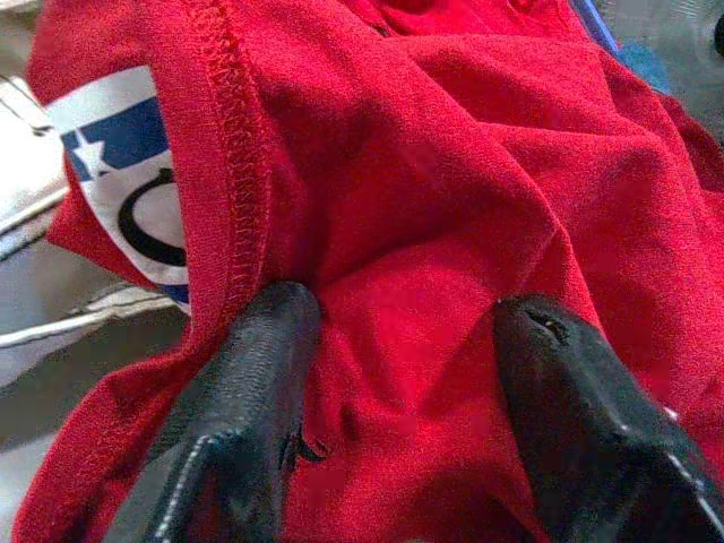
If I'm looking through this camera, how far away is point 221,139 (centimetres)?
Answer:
8.0
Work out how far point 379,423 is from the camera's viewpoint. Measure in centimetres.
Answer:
9.5
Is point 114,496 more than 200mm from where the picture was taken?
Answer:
No
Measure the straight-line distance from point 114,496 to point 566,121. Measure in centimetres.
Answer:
12.8
